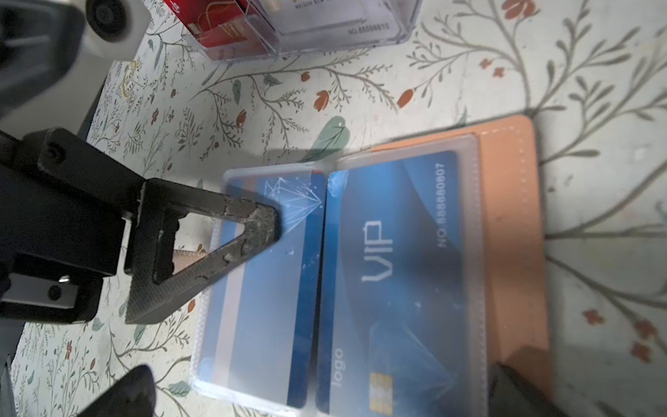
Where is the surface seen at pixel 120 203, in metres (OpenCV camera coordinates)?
(-0.102, -0.003, 0.160)

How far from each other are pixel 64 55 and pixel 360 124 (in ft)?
0.390

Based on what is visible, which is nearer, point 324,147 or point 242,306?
point 242,306

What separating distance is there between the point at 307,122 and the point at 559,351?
5.60 inches

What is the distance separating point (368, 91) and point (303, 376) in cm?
11.9

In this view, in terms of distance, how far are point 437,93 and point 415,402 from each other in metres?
0.104

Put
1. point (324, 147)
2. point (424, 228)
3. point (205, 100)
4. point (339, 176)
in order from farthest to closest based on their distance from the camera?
point (205, 100) > point (324, 147) > point (339, 176) > point (424, 228)

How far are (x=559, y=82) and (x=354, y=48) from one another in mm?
97

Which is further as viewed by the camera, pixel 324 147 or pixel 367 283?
pixel 324 147

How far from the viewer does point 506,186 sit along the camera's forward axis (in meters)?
0.106

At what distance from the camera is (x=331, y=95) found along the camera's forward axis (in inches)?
6.96

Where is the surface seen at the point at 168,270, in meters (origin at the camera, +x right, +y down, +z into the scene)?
(-0.080, 0.028, 0.164)

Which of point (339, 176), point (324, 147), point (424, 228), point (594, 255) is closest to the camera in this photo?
point (594, 255)

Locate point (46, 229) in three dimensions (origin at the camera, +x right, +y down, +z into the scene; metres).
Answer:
(-0.114, 0.008, 0.132)

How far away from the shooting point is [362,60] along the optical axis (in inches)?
6.59

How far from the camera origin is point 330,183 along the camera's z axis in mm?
145

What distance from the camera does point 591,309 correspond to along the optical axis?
0.306ft

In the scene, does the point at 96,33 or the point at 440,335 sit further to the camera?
the point at 96,33

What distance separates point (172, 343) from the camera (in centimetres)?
22.8

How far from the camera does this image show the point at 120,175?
6.33 inches

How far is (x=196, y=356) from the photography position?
15.7 centimetres

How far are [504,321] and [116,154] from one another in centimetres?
45.3

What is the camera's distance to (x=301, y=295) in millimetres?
136
